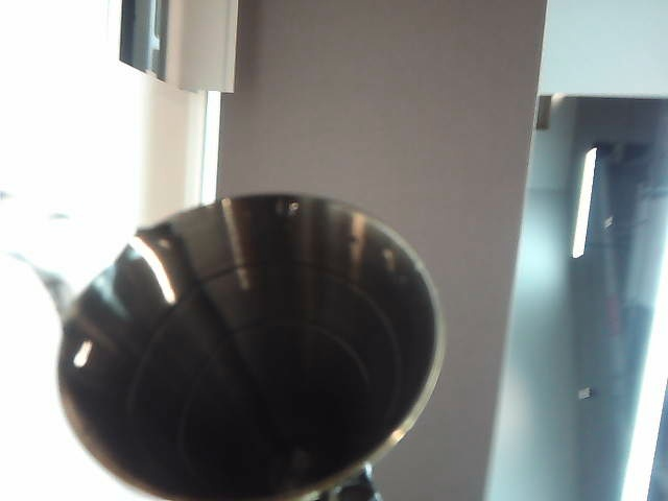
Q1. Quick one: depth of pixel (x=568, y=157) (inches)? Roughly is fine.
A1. It's about 136 in away.

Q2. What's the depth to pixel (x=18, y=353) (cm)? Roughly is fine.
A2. Pixel (x=18, y=353) sits about 33 cm away.

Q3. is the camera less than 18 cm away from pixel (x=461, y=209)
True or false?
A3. False.

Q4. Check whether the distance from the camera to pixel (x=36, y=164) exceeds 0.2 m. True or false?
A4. True.

